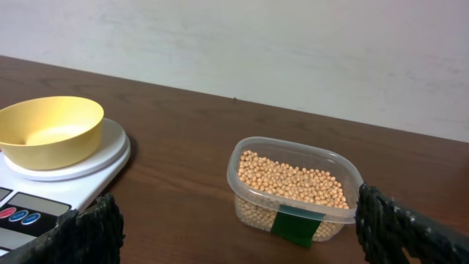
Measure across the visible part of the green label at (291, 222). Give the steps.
True size ≈ 4.6 cm
Endpoints: (276, 217), (315, 231)
Apparent size = √((315 - 276)² + (231 - 217)²) = 41 px
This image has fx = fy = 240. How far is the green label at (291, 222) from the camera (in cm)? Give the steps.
Distance = focal length × true size / apparent size = 240 × 4.6 / 41 = 26.9 cm
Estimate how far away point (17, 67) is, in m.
0.618
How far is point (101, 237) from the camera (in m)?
0.087
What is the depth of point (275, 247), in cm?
27.3
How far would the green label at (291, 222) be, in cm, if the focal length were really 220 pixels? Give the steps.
Distance = focal length × true size / apparent size = 220 × 4.6 / 41 = 24.7 cm
